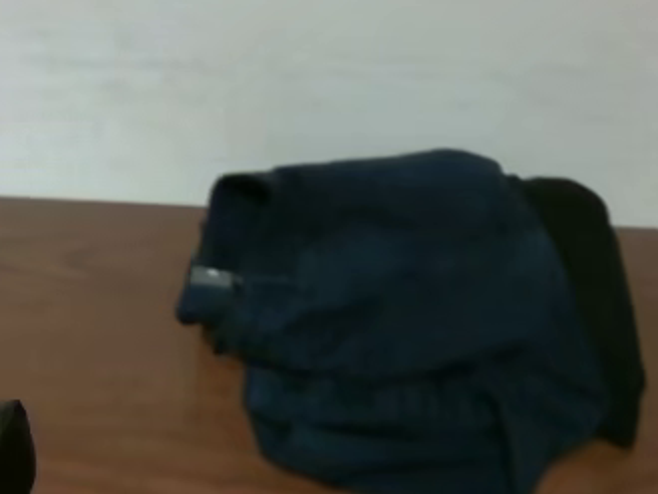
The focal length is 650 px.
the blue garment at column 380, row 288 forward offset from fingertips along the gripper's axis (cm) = 30
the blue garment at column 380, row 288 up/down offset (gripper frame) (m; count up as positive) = -0.15
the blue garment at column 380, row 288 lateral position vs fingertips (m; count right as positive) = 0.02
